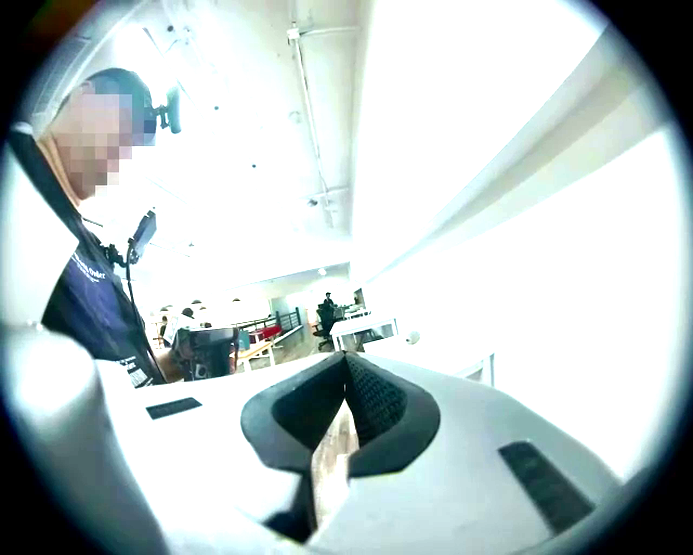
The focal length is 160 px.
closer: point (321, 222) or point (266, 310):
Point (321, 222)
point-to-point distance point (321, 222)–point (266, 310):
3.49 m
